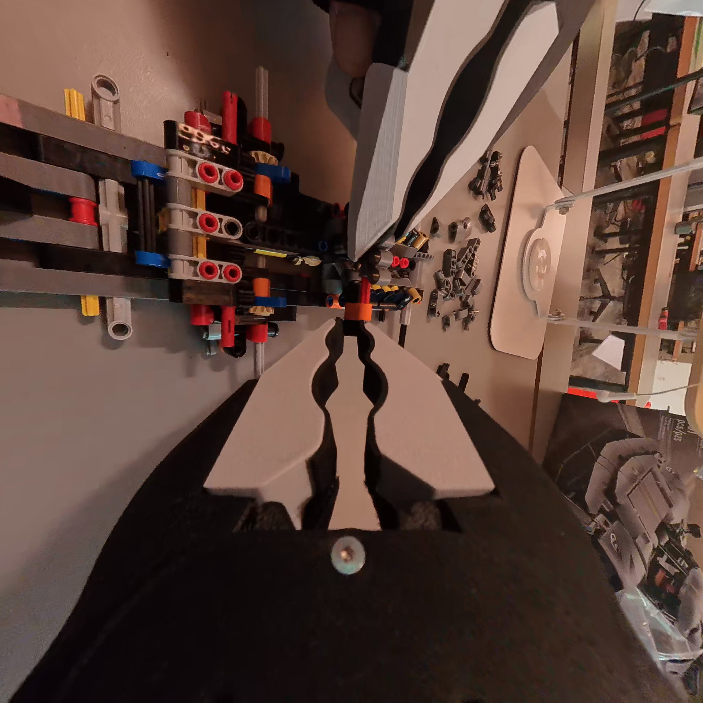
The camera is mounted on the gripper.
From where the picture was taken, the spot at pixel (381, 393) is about 93 mm away.
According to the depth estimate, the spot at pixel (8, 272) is 90 mm from the camera.
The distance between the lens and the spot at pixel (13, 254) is 94 mm.
